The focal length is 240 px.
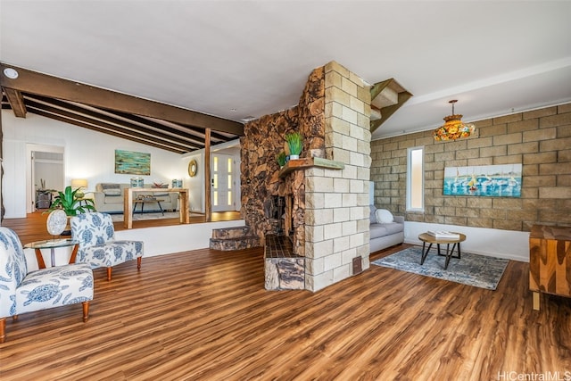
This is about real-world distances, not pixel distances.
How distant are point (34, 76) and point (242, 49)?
298 centimetres

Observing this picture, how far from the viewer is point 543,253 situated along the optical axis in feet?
7.56

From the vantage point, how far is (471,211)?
4.67 metres

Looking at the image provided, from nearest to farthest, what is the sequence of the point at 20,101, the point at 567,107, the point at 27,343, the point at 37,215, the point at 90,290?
the point at 27,343, the point at 90,290, the point at 567,107, the point at 20,101, the point at 37,215

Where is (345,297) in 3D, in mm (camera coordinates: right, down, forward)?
(661, 1174, 2625)

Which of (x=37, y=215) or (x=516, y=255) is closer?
(x=516, y=255)

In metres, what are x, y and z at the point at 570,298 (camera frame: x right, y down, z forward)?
(3.11, 1.18, 2.61)

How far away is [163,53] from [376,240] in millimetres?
4342

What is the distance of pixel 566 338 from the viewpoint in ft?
6.15

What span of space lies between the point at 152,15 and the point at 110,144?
24.1ft

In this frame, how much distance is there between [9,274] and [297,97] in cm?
394

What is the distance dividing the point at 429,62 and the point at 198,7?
267cm

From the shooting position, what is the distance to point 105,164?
7855mm

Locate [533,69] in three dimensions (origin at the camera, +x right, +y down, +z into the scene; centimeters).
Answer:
(311, -152, 300)

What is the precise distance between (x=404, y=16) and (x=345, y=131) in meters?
1.31

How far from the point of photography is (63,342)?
5.99ft

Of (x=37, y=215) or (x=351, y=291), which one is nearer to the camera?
(x=351, y=291)

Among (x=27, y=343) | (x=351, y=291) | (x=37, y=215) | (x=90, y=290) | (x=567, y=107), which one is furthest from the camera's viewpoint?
(x=37, y=215)

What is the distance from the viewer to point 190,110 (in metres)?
4.81

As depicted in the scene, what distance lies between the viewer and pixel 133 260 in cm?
402

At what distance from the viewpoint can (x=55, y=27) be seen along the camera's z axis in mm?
2350

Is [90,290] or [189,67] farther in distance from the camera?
[189,67]

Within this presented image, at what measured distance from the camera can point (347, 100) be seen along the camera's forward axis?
3.18m
